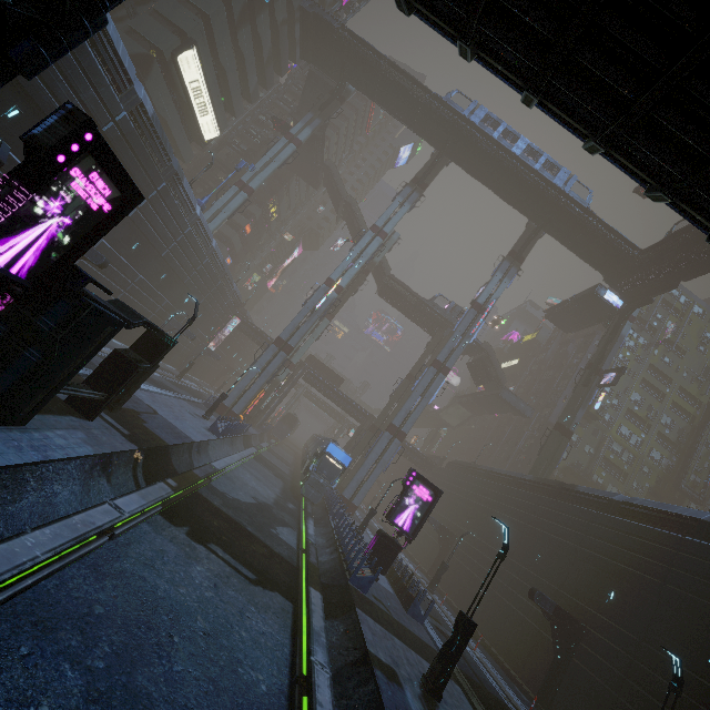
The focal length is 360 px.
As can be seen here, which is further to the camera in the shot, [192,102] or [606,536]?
[192,102]

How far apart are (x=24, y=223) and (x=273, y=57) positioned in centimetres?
5269

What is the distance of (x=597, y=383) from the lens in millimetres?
42969

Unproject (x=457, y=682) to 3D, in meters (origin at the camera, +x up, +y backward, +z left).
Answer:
(-12.78, -13.84, -4.00)

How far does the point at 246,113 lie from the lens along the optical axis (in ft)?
188

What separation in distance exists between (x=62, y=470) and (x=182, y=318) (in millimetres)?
35556

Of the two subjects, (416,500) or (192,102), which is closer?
(416,500)

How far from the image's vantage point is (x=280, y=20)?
4075 centimetres

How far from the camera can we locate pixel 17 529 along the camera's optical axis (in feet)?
23.6

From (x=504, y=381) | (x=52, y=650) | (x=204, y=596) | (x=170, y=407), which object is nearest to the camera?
(x=52, y=650)

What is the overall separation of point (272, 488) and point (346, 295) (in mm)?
31173

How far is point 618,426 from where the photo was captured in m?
54.8

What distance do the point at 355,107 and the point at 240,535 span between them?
7644cm

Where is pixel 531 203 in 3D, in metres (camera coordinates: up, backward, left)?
(18.28, -42.84, -21.35)

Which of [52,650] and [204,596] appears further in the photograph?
[204,596]

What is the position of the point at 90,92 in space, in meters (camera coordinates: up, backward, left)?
(13.28, -17.97, 13.39)

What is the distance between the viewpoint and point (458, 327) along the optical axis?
137ft

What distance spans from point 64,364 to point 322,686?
389 inches

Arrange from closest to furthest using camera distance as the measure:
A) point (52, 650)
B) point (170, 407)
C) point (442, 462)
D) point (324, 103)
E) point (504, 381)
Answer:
1. point (52, 650)
2. point (170, 407)
3. point (324, 103)
4. point (504, 381)
5. point (442, 462)

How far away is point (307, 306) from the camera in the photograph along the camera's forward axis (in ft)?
130

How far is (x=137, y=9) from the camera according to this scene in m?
32.3

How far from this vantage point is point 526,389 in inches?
2756

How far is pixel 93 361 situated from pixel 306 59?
4661 centimetres
